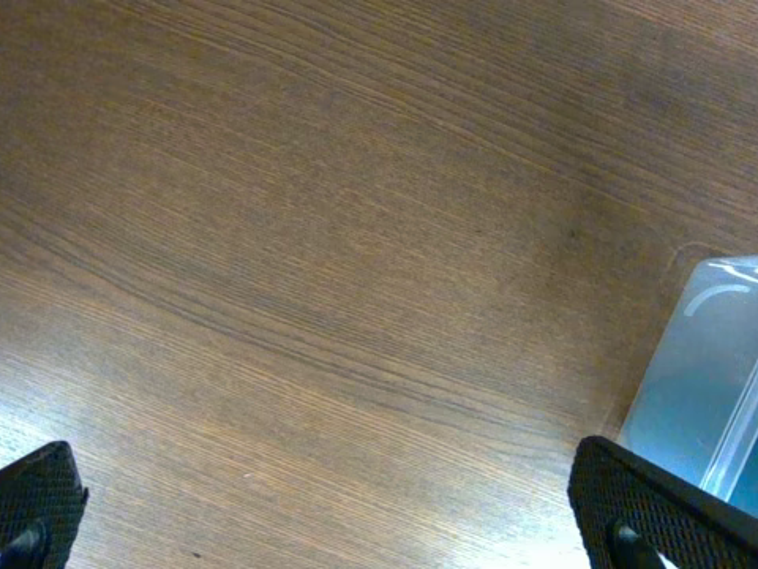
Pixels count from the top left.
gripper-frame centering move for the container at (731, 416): right 0.168 metres; down 0.070 metres
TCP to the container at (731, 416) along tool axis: 0.095 metres
